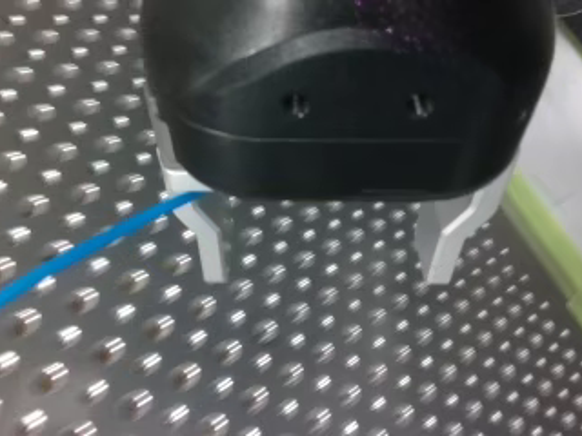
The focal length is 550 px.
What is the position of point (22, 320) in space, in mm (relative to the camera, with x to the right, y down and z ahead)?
(-86, 33, 176)

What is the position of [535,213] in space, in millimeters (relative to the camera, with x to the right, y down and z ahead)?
(172, -3, 390)

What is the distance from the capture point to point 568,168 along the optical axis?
0.52 metres

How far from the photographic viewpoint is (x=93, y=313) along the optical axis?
189 mm

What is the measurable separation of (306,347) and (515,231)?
0.20 meters

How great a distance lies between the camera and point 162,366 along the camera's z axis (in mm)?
192

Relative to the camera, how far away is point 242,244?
240mm

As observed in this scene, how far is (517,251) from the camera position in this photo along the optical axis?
352mm

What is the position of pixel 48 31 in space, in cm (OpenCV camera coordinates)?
(-10.8, -8.3, 24.8)

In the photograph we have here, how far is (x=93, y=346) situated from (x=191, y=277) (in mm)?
47

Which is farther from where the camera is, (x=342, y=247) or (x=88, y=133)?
(x=342, y=247)

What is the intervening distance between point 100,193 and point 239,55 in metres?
0.16

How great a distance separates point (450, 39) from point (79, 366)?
155 mm

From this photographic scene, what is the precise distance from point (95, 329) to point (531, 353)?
23.5 cm

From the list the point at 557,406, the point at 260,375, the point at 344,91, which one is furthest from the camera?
the point at 557,406

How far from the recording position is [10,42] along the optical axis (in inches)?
9.21

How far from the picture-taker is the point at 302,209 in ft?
0.89

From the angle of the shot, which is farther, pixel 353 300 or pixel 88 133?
pixel 353 300

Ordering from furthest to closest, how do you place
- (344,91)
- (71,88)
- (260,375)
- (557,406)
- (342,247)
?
(557,406), (342,247), (71,88), (260,375), (344,91)

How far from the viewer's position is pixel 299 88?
76 millimetres

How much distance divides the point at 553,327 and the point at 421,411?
134 millimetres

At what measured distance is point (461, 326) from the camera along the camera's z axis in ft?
0.93

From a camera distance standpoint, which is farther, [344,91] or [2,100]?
[2,100]
